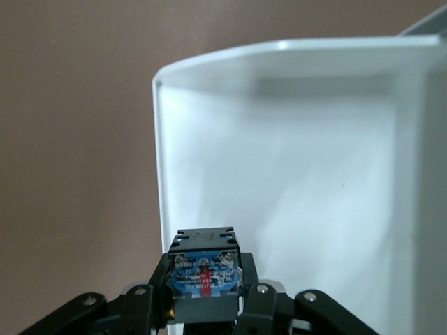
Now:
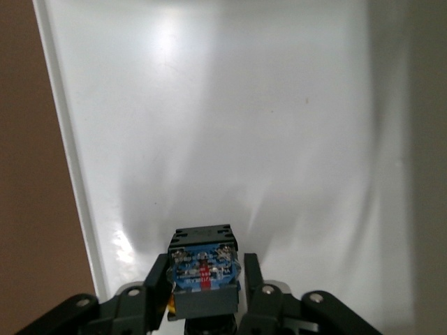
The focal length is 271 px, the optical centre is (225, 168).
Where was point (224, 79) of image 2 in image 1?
[280, 163]
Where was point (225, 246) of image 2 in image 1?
moved
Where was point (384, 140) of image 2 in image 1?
[400, 219]
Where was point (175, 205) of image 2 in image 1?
hidden
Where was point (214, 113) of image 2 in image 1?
[269, 188]
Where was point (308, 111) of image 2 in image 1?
[341, 192]
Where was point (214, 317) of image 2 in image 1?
moved
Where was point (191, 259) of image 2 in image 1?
moved
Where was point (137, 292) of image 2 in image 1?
on the gripper
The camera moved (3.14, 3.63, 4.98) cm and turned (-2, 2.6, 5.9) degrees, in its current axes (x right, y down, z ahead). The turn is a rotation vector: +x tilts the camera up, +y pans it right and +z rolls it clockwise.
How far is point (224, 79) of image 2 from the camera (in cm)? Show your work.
In image 1: (280, 163)
Lens distortion: small
With the camera's turn undone = (280, 163) rotated by (2, -2.6, -5.9) degrees = (266, 149)
Shift in y = 149 - 79 = 70 px
Pixels from centre = 149 - 168 = -19 px
Depth = (focal length * move down - pixels from centre * move ahead) / shift = (271 * 3.63 - (-19) * 4.98) / 70 = (983.73 - (-94.62)) / 70 = 1078.35 / 70 = 15.4 cm
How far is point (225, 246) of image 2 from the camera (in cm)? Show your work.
In image 1: it moved, so can't triangulate
Depth ~ 12.6 cm
